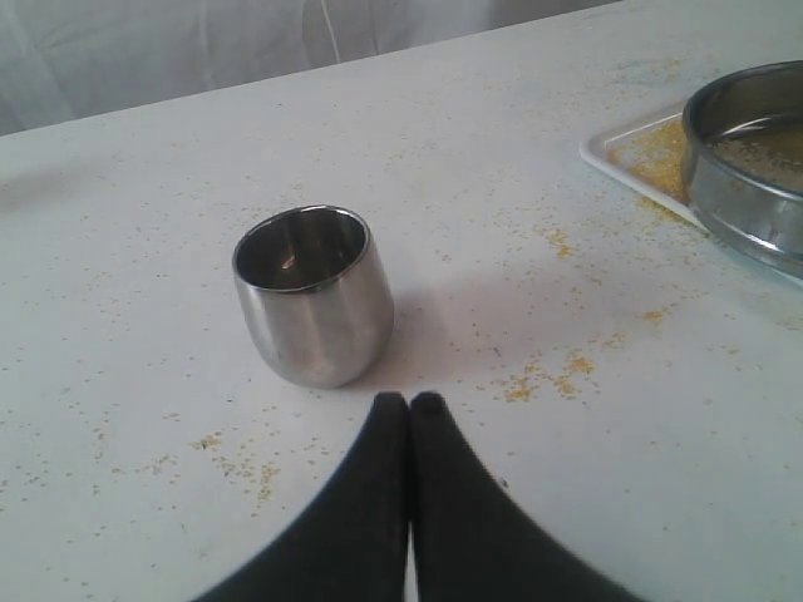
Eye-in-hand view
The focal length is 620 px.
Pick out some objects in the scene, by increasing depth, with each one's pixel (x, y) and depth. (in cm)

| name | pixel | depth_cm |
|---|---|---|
| stainless steel cup | [311, 284] | 27.0 |
| white tray | [615, 151] | 46.0 |

